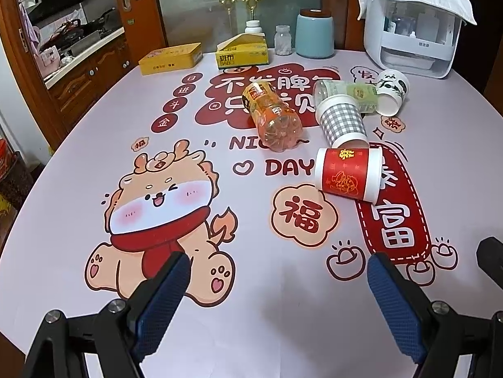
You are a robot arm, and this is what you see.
To drag the white dispenser away from the teal canister, should I pull it leftward in the picture? Answer: No.
On the horizontal interval spanning the centers of the teal canister and the white panda cup seen at <391, 91>, which end, left or right, is the white panda cup seen at <391, 91> at? Answer: Right.
Does hugging the right side of the frame give less or more clearance from the green bottle seen at <345, 95> than hugging the left side? Answer: Less.
Measuring sideways from the white dispenser, which edge of the frame, right or left, could a ruler reach in the shortest distance? Answer: Right.
Scanning this photo from top to bottom, which do you reach first, the red paper cup seen at <348, 175> or the orange bottle seen at <274, 115>? Answer: The orange bottle.
A laser rangefinder at the camera fires one pulse that strikes both the white panda cup seen at <391, 91> and the red paper cup seen at <348, 175>. Does the reflection off the white panda cup seen at <391, 91> come back later? Answer: Yes.
